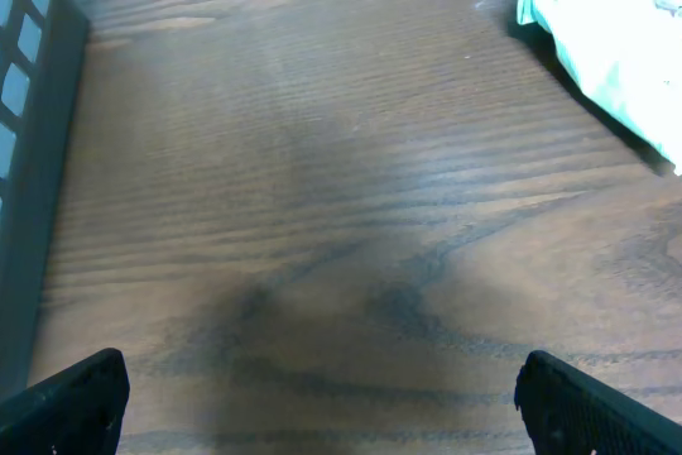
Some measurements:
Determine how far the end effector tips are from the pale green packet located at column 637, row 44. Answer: 20.2 cm
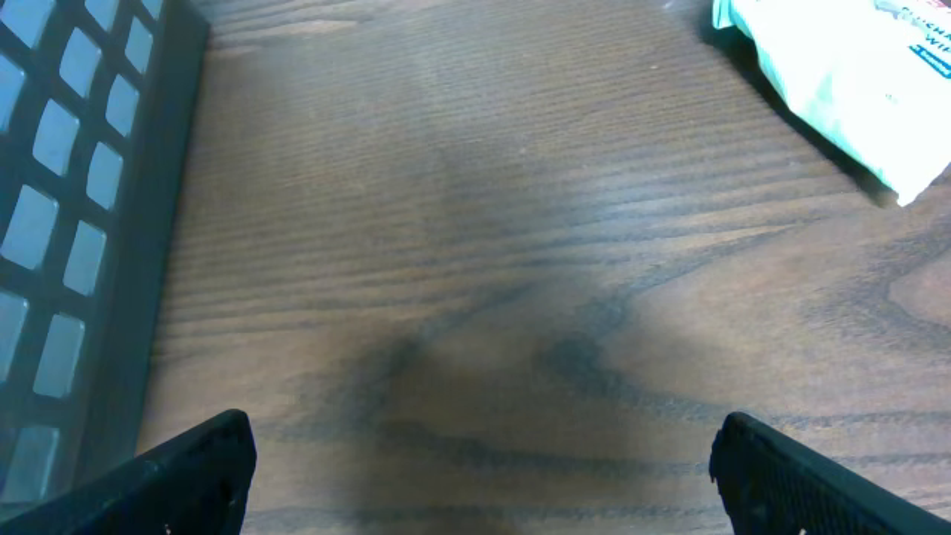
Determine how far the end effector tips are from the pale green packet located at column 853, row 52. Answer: 20.2 cm
